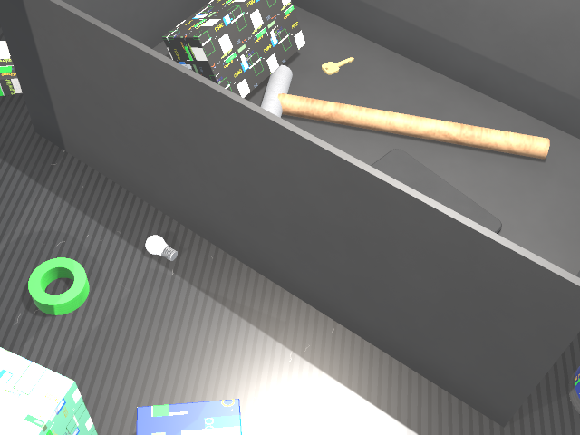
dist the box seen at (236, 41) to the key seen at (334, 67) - 15.9 centimetres.
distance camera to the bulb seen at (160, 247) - 70.7 centimetres.
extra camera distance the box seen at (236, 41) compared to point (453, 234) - 30.6 centimetres.
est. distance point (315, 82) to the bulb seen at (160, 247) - 32.2 centimetres.
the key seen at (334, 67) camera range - 91.0 centimetres.
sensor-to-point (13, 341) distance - 65.2 centimetres.
